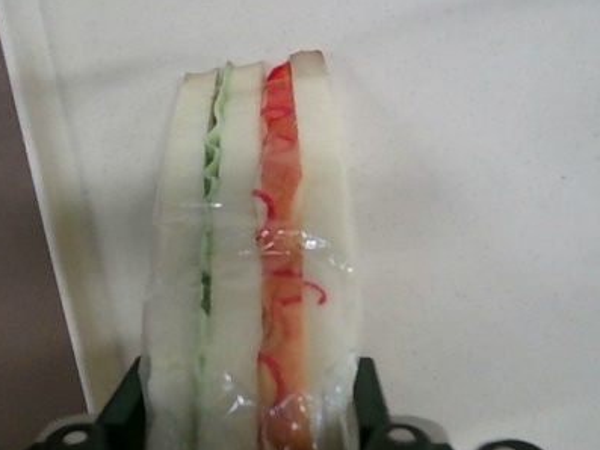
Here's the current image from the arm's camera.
Looking at this photo, what's the depth of the sandwich @ [253, 265]? In centimeters, please. Just the number.
Answer: 14.3
So how far away from us is the tray @ [525, 97] in this picture? In centimeters, please. Just the number.
Answer: 19.5
Which is closer to the camera if you compare the surface at [182, 388] and the surface at [440, 258]?
Answer: surface at [182, 388]
